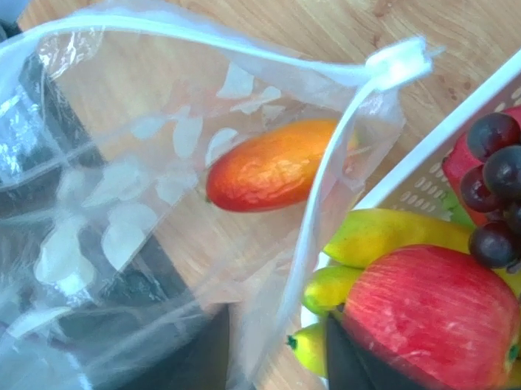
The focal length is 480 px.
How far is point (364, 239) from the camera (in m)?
0.249
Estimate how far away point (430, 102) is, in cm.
34.2
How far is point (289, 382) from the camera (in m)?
0.394
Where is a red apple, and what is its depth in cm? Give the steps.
Position in the image: (432, 307)
Edge pixels: (365, 269), (512, 362)
Apparent size = √((512 − 365)² + (362 − 269)²) = 174 px
Physical size ≈ 7.3 cm
Depth = focal length × physical size / apparent size = 480 × 7.3 / 174 = 20.1 cm
